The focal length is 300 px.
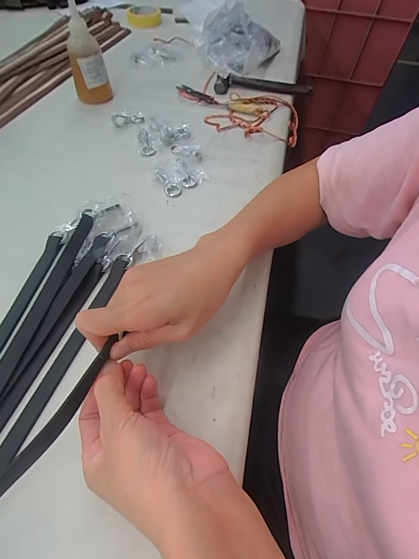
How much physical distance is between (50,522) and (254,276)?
27.6cm

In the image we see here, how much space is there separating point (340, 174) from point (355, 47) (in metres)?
1.29

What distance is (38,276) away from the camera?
1.133ft

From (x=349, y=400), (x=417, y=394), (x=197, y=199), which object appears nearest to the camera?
(x=417, y=394)

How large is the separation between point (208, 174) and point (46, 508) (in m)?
0.42

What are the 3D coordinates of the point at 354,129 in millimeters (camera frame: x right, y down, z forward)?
(698, -721, 1464)

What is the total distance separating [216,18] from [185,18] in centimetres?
9.7

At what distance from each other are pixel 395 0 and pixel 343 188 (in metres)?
1.32

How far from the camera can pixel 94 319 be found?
0.22 meters

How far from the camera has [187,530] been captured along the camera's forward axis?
15.3 centimetres

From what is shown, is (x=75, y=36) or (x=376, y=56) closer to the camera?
(x=75, y=36)

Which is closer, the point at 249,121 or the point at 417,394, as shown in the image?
the point at 417,394

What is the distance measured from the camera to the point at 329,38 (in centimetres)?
119.8

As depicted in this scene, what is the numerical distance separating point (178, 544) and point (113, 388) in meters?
0.10

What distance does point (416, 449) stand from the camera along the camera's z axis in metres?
0.19

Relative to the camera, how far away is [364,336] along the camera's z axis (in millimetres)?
252

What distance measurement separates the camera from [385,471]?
7.75 inches

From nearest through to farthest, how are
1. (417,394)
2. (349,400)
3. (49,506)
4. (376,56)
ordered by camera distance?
(417,394)
(49,506)
(349,400)
(376,56)

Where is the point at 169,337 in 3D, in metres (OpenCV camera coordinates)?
(-0.032, 0.047, 0.248)

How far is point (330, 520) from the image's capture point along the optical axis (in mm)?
282

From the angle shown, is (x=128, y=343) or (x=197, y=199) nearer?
(x=128, y=343)

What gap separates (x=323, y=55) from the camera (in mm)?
1245

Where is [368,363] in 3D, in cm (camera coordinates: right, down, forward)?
(13.0, 6.8, 24.8)
